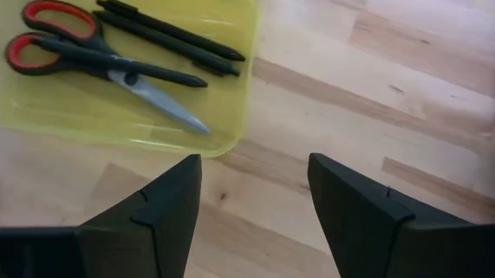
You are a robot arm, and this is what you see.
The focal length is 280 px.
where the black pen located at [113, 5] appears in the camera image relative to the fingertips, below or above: above
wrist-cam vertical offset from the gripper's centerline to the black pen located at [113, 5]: up: 0.07 metres
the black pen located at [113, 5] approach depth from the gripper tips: 0.18 metres
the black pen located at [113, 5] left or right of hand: left
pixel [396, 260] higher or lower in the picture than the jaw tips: lower
